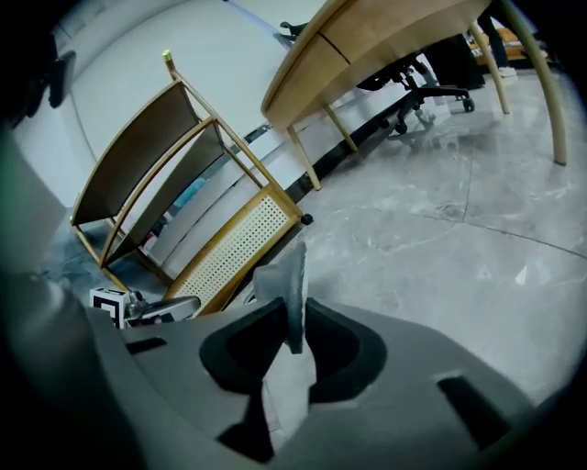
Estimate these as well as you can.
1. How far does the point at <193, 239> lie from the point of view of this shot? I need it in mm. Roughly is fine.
602 mm
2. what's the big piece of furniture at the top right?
it's a light wooden desk with a curved edge.
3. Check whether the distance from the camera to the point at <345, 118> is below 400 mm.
no
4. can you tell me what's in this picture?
it's a tilted view from a gripper of a room with a shiny grey marble-look floor, a wooden desk, an office chair and a wheeled cart with shelves.
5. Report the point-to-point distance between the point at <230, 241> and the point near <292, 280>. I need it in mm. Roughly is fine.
354 mm
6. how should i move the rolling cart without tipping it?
hold it by its sturdy frame and push it slowly so the wheels roll smoothly.
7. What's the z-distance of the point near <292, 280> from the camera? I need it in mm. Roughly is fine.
97 mm
